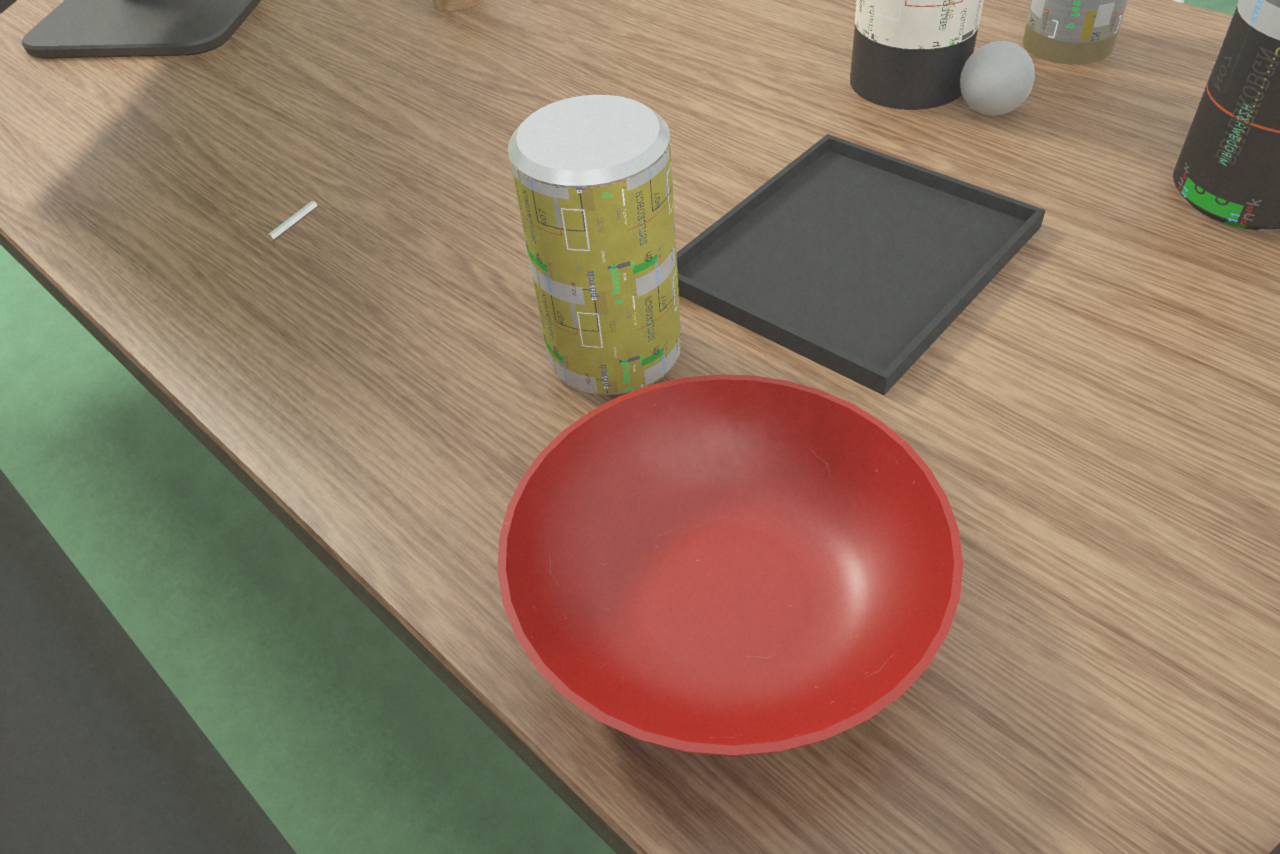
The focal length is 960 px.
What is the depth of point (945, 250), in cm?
50.9
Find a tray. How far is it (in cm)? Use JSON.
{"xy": [854, 258], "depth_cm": 51.0}
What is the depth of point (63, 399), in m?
1.479
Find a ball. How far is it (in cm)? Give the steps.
Location: (997, 78)
Edges: (973, 53), (1022, 102)
Size in the image = √((1022 − 973)² + (102 − 53)²) = 69 px
True size ≈ 4.1 cm
Distance from the camera = focal length × true size ÷ size in the image = 960 × 4.1 ÷ 69 = 57.0 cm
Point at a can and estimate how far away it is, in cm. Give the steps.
Location: (600, 239)
Edges: (527, 249), (675, 240)
Size in the image = √((675 − 527)² + (249 − 240)²) = 148 px
True size ≈ 6.3 cm
Distance from the camera = focal length × true size ÷ size in the image = 960 × 6.3 ÷ 148 = 40.9 cm
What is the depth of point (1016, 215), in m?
0.523
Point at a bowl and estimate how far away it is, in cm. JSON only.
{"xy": [730, 564], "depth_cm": 38.3}
